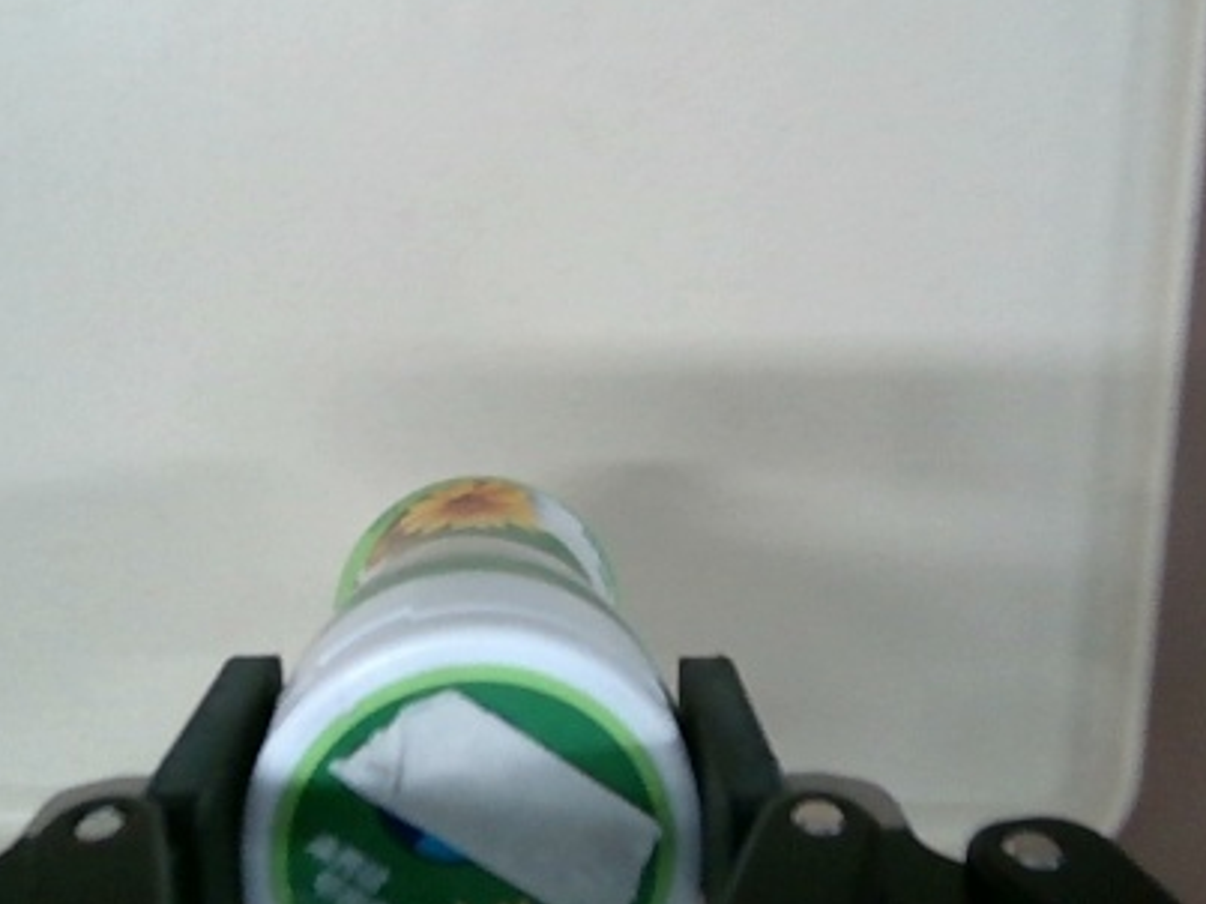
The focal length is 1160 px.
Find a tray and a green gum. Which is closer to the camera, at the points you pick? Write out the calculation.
Tray: pixel (429, 154), depth: about 29.2 cm
Green gum: pixel (471, 794), depth: about 12.9 cm
Depths: 12.9 < 29.2
Closer: green gum
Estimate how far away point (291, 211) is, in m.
0.29
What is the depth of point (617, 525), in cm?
30.6
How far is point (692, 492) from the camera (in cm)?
30.5
